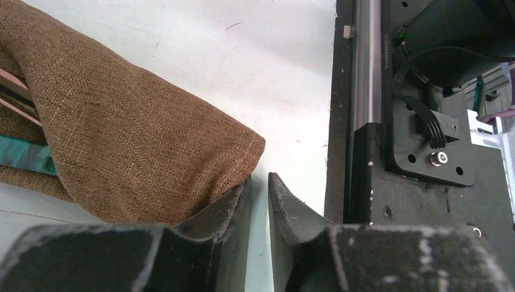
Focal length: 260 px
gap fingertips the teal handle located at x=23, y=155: 11cm
